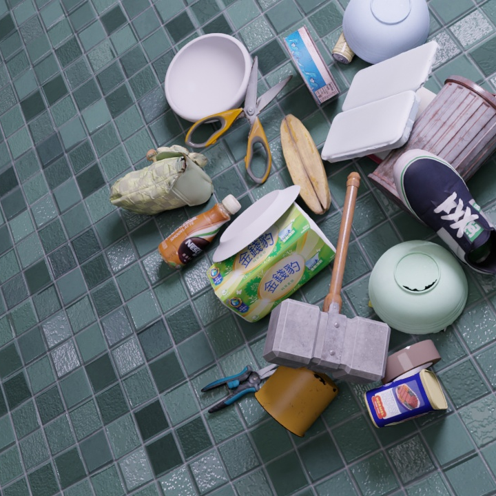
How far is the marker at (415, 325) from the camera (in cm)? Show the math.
Edge pixels: (367, 305), (445, 329)
True size across the view ≈ 12.7 cm
Size in pixels = sqrt((445 - 367)^2 + (329 - 305)^2) = 82 px
Focal length ≈ 630 px
Distance = focal length * true size / size in pixels = 630 * 12.7 / 82 = 97.6 cm
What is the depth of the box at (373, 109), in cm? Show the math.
Edge pixels: (436, 42), (323, 159)
True size across the view ≈ 26.2 cm
Size in pixels = sqrt((436 - 323)^2 + (159 - 42)^2) = 163 px
Distance = focal length * true size / size in pixels = 630 * 26.2 / 163 = 101.3 cm
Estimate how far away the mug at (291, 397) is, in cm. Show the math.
Edge pixels: (324, 374), (282, 426)
True size across the view ≈ 10.5 cm
Size in pixels = sqrt((324 - 282)^2 + (426 - 374)^2) = 67 px
Distance = focal length * true size / size in pixels = 630 * 10.5 / 67 = 98.7 cm
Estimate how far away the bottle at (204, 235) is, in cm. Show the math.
Edge pixels: (164, 261), (238, 200)
True size across the view ≈ 17.2 cm
Size in pixels = sqrt((238 - 164)^2 + (261 - 200)^2) = 96 px
Distance = focal length * true size / size in pixels = 630 * 17.2 / 96 = 112.9 cm
